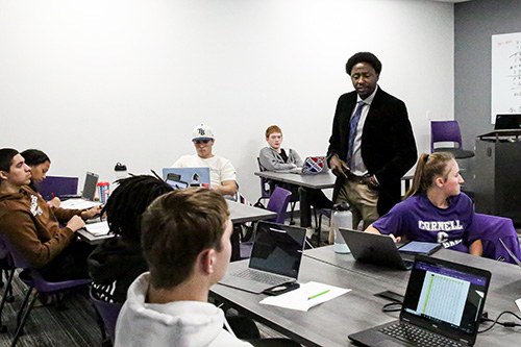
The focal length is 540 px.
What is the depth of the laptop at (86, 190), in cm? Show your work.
Edge pixels: (60, 204), (102, 204)
True size ≈ 32.0 cm
Size in pixels = 102 − 60 = 42 px
Distance from the camera = focal length × true size / size in pixels = 540 × 32.0 / 42 = 411.4 cm
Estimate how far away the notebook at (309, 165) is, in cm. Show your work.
Edge pixels: (290, 171), (327, 170)
True size ≈ 38.0 cm
Size in pixels = √((327 − 290)² + (171 − 170)²) = 37 px
Distance from the camera = focal length × true size / size in pixels = 540 × 38.0 / 37 = 554.6 cm
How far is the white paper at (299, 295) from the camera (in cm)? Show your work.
Edge pixels: (259, 303), (350, 289)
True size ≈ 33.3 cm
Size in pixels = √((350 − 259)² + (303 − 289)²) = 92 px
Distance from the camera = focal length × true size / size in pixels = 540 × 33.3 / 92 = 195.5 cm
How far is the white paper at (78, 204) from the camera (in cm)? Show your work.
Edge pixels: (61, 202), (100, 204)
True size ≈ 28.9 cm
Size in pixels = √((100 − 61)² + (204 − 202)²) = 39 px
Distance from the camera = focal length × true size / size in pixels = 540 × 28.9 / 39 = 400.2 cm
